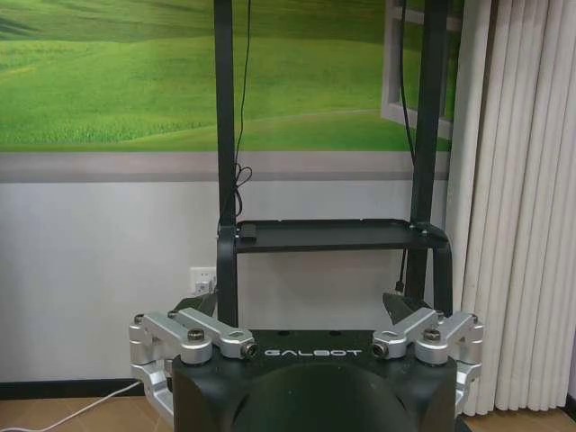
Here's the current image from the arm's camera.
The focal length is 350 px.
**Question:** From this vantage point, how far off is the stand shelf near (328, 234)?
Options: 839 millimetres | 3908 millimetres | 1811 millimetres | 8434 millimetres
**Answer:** 839 millimetres

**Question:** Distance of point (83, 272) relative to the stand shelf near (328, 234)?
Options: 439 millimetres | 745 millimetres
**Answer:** 745 millimetres

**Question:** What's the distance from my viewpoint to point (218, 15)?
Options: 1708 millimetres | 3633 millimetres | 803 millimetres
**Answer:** 803 millimetres

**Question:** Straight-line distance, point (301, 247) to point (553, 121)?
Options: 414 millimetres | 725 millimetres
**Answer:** 725 millimetres

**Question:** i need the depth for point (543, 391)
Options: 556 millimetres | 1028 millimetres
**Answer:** 1028 millimetres

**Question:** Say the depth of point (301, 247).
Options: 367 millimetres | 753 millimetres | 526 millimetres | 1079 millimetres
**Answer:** 753 millimetres

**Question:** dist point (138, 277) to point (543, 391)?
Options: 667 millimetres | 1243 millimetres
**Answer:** 1243 millimetres

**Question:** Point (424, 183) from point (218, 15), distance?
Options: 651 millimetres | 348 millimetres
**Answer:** 651 millimetres

